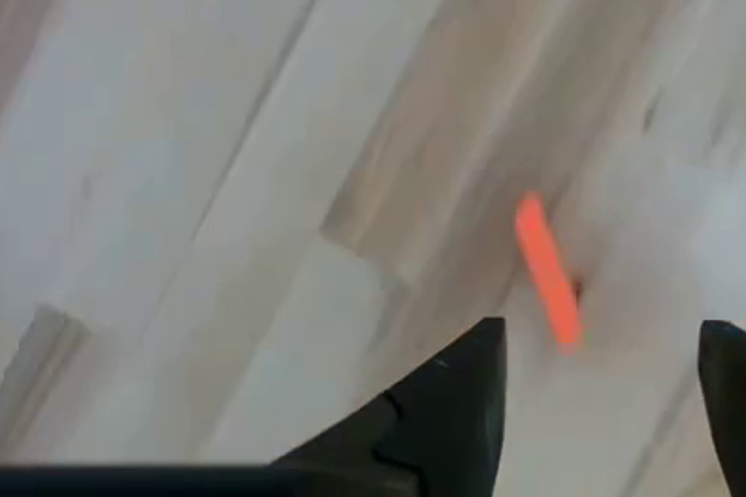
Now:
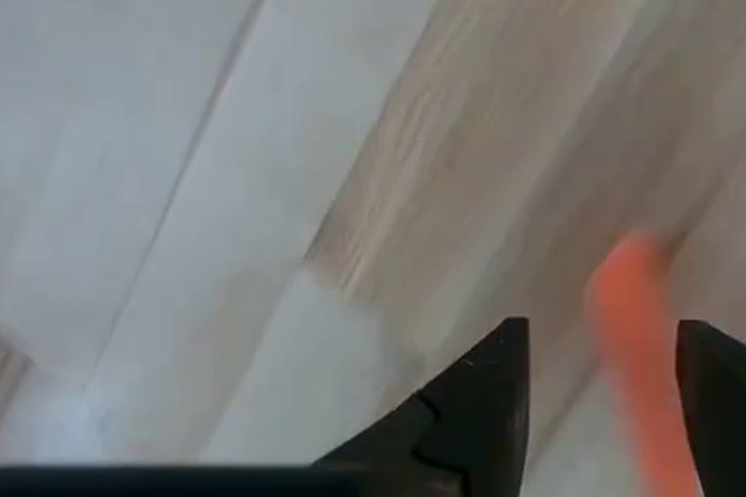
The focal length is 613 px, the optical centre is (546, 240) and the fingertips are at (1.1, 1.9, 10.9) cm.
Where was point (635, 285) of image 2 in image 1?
[534, 231]
